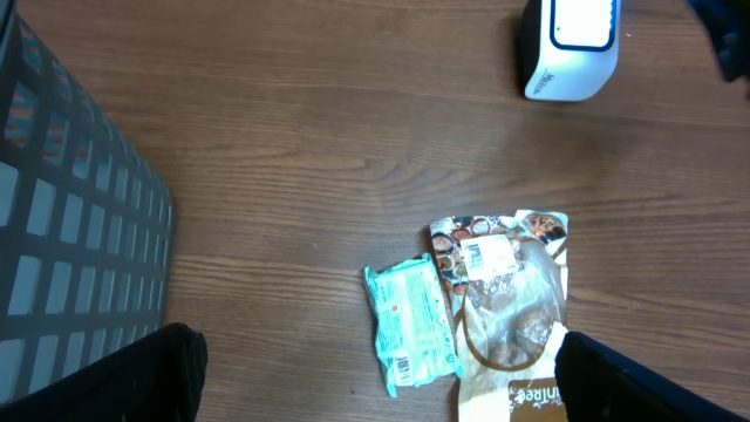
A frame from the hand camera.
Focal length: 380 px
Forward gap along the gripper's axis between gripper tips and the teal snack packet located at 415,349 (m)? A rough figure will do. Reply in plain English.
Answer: The axial distance from the jaws to the teal snack packet located at 415,349 is 0.20m.
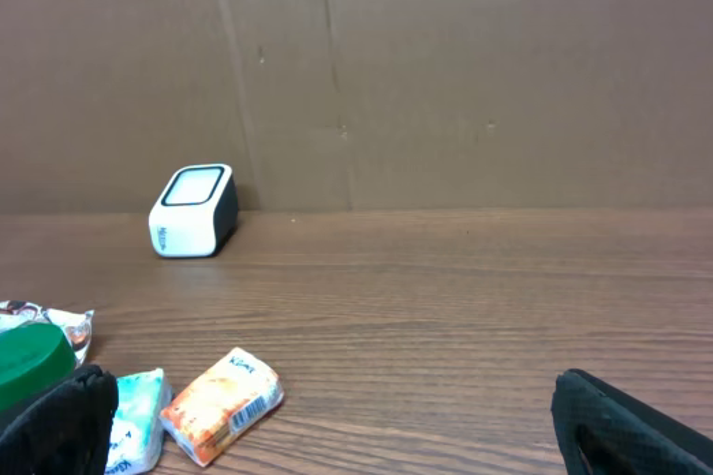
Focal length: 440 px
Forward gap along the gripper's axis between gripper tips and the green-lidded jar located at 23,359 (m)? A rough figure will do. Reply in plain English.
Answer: The axial distance from the jaws to the green-lidded jar located at 23,359 is 0.15m.
